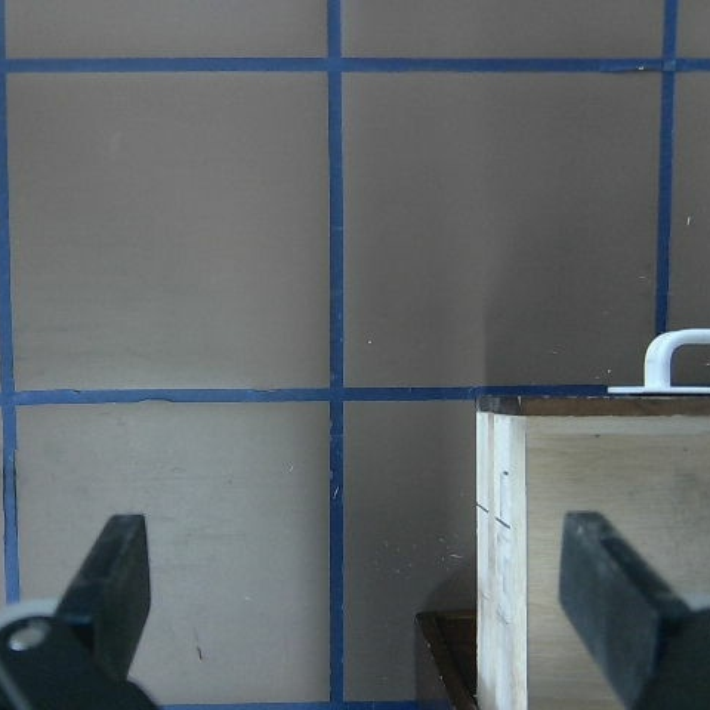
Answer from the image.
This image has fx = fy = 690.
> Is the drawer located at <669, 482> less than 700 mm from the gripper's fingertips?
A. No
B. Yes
B
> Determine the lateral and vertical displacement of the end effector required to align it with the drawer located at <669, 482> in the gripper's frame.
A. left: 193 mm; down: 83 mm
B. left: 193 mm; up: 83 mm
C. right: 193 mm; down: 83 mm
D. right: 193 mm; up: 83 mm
C
